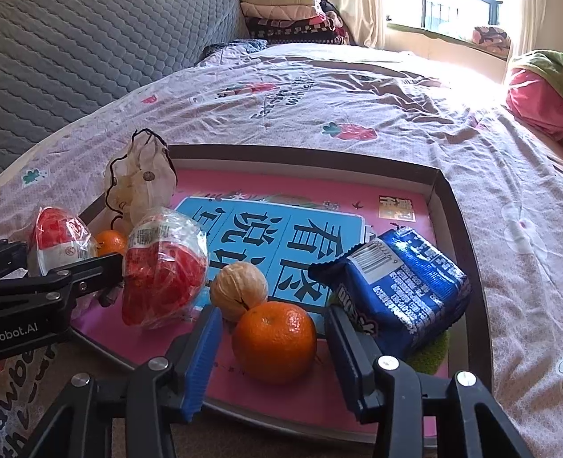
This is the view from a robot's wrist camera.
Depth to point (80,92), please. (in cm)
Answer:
57.2
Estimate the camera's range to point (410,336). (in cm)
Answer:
9.3
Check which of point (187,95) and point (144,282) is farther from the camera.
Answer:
point (187,95)
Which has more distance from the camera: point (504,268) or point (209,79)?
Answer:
point (209,79)
